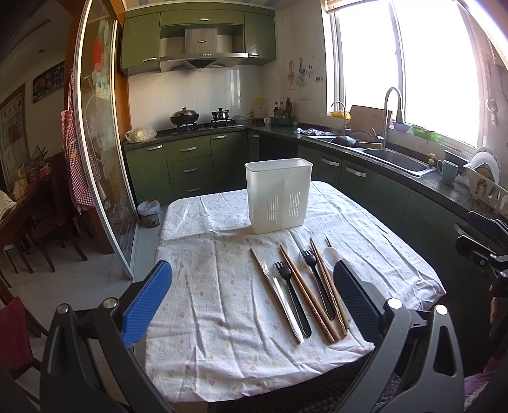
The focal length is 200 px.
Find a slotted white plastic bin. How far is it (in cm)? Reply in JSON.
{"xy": [277, 185], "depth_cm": 41.1}
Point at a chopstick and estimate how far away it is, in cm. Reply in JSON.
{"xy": [320, 316], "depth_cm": 26.3}
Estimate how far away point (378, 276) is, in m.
0.32
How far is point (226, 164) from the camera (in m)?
2.06
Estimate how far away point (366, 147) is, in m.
0.99
